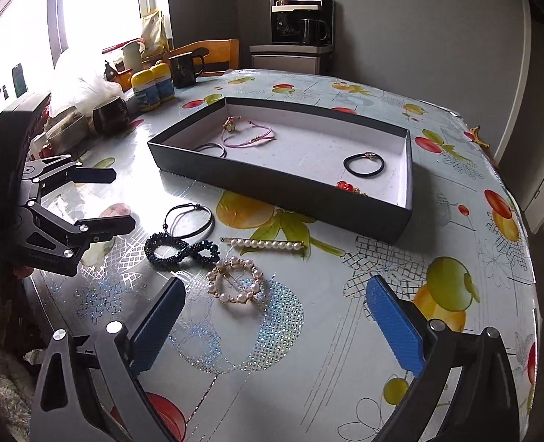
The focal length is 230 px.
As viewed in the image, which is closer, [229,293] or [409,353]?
[409,353]

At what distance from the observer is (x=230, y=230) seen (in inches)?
7.66

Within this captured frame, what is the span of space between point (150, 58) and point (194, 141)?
0.97 metres

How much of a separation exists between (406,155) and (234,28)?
1.66 m

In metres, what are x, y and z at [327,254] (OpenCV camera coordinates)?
(0.044, 0.026, 0.173)

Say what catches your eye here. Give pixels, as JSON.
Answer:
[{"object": "black coffee machine", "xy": [300, 21]}]

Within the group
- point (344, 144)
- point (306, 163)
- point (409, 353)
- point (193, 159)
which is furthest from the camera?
point (344, 144)

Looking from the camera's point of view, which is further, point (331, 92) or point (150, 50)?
point (150, 50)

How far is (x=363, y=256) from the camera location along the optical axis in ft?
0.56

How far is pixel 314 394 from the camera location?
104mm

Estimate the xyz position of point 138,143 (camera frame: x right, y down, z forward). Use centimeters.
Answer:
(-24.1, -13.9, 33.9)

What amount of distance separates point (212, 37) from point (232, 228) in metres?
1.50

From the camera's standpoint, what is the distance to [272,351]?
4.92 inches

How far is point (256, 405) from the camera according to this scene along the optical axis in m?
0.10

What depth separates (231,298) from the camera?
142 mm

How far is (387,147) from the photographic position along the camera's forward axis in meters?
0.27

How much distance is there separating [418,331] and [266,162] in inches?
9.09

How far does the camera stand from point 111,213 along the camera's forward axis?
218 mm
